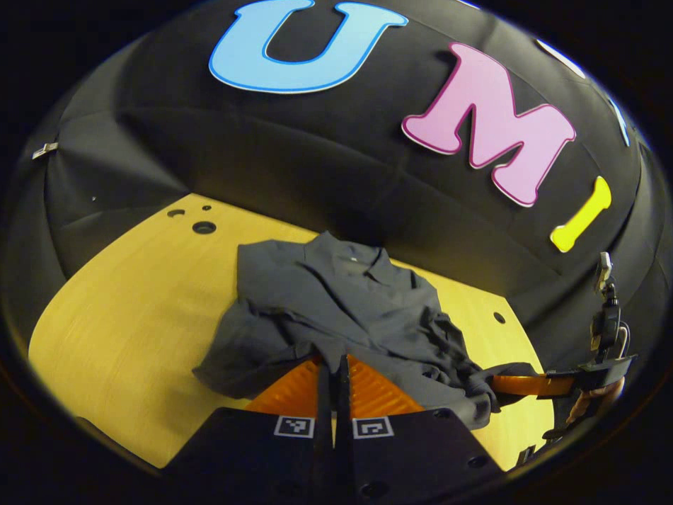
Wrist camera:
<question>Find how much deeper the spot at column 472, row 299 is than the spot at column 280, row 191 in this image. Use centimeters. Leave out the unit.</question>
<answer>8.8</answer>
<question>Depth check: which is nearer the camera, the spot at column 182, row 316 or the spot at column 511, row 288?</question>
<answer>spot at column 182, row 316</answer>
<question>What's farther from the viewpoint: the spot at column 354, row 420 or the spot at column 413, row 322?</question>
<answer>spot at column 413, row 322</answer>
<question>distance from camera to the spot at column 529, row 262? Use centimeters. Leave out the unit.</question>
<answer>48.4</answer>
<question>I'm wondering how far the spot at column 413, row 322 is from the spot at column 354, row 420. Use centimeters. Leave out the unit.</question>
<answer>36.4</answer>
